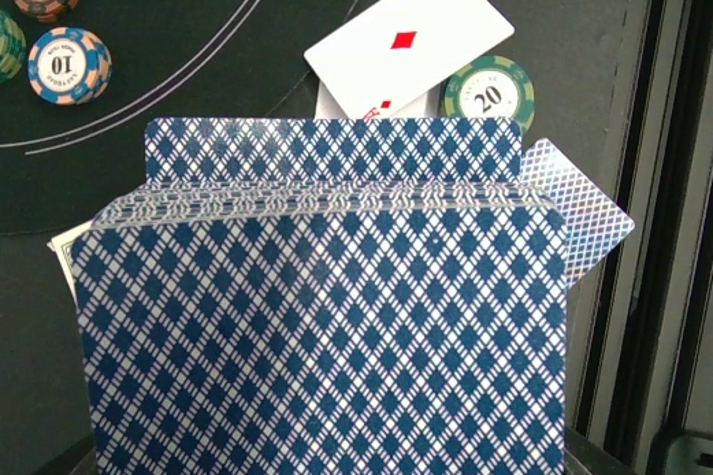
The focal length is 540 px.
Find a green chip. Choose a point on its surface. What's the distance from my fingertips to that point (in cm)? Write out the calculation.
Where the fingertips would meet: pixel (336, 435), depth ≈ 9.6 cm
Green chip: pixel (490, 88), depth ≈ 24.4 cm
Ahead = object depth - fingertip depth = 24.4 - 9.6 = 14.8 cm
Right of the fingertips ≈ 7.1 cm
Down from the fingertips ≈ -10.7 cm
Distance = √(ahead² + right² + down²) = √(14.8² + 7.1² + (-10.7)²) = 19.6 cm
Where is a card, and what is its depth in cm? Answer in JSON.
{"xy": [433, 26], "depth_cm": 25.7}
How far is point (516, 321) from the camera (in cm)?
6.9
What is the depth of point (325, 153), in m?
0.08
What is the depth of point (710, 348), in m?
0.25
